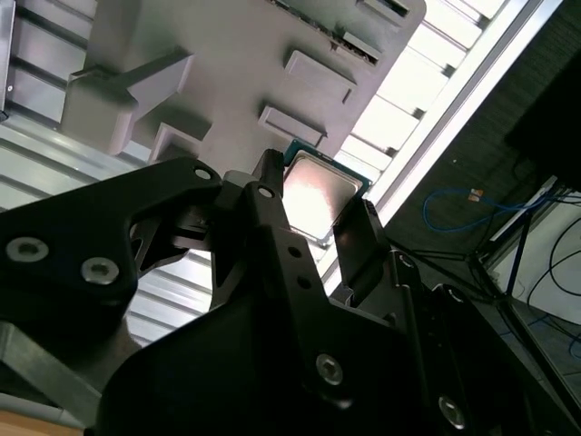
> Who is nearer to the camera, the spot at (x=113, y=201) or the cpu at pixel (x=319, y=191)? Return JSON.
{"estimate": "spot at (x=113, y=201)"}
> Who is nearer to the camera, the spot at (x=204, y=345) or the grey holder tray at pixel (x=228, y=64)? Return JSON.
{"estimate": "spot at (x=204, y=345)"}
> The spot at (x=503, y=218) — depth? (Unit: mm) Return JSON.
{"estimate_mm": 1303}
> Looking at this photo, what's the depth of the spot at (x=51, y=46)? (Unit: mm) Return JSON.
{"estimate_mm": 285}
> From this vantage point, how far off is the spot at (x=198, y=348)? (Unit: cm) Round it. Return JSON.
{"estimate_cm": 6}
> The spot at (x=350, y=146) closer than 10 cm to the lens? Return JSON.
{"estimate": false}
